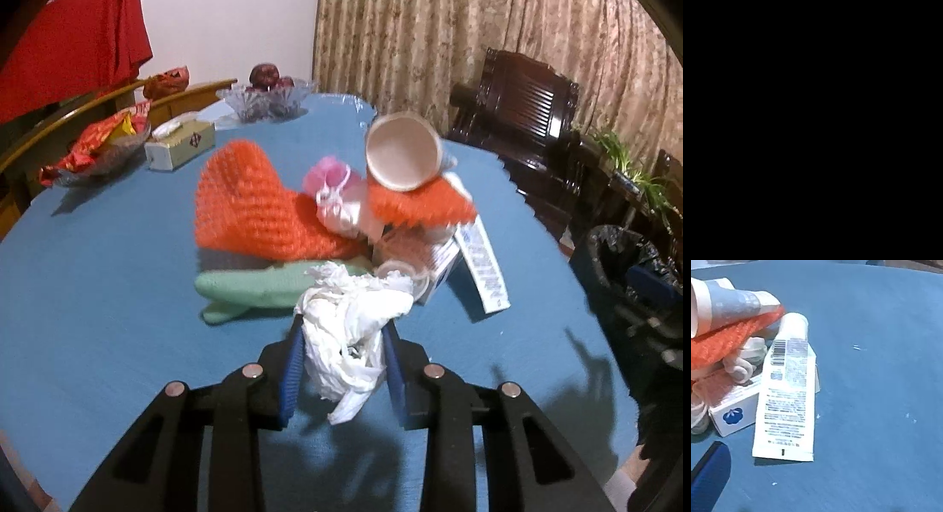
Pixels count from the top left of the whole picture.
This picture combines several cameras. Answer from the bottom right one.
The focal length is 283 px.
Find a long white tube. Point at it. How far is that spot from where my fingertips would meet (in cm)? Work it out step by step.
Where the fingertips would meet: pixel (842, 440), depth ≈ 12.9 cm
Long white tube: pixel (788, 399), depth ≈ 22.5 cm
Ahead = object depth − fingertip depth = 22.5 − 12.9 = 9.6 cm
Right of the fingertips ≈ -4.3 cm
Down from the fingertips ≈ -0.7 cm
Distance = √(ahead² + right² + down²) = √(9.6² + (-4.3)² + (-0.7)²) = 10.5 cm
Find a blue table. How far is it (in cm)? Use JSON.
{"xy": [887, 334], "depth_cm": 33.9}
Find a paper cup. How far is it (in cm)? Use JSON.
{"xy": [713, 312], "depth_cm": 20.1}
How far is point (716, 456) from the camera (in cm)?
9.7
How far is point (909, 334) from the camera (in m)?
0.337
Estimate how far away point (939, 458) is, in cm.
19.9
